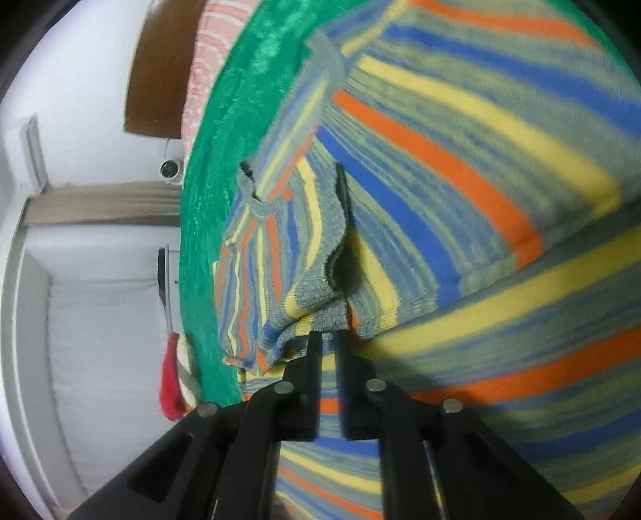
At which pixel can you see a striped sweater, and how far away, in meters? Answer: 460,168, 0.07 m
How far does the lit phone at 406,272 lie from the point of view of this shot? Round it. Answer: This image doesn't seem to have a lit phone in it.
